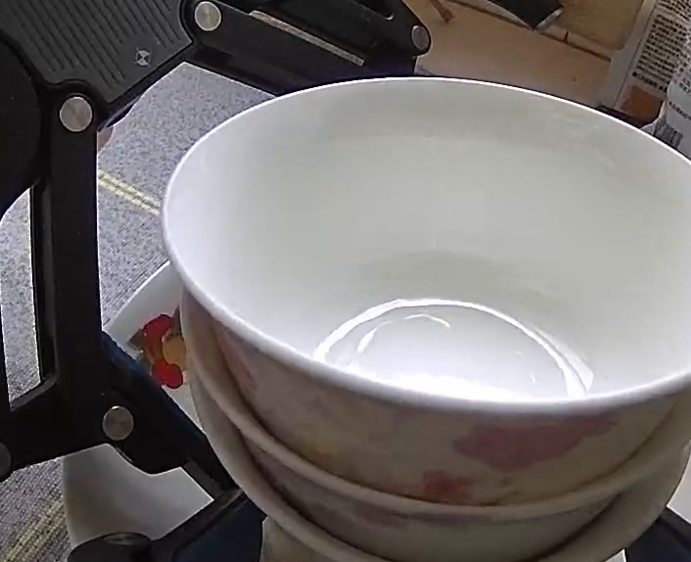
Between the point at <465, 293> and the point at <103, 67>, the greater distance from the camera belongs to the point at <465, 293>.
Measured from the camera, the point at <182, 419> is fifteen centimetres away.
In the real scene, the point at <465, 293> and the point at <271, 116> are separated by six centimetres, point to point.
